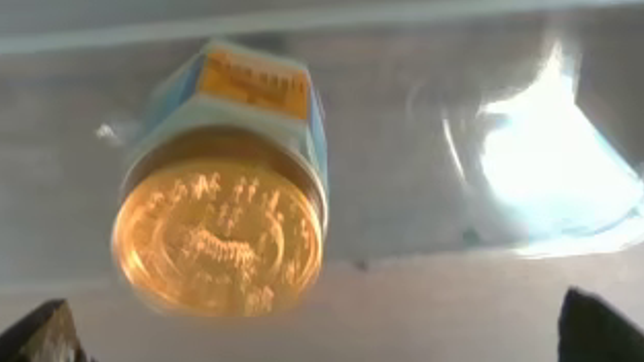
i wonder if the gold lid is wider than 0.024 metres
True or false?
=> True.
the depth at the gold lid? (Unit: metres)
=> The gold lid sits about 0.123 metres away.
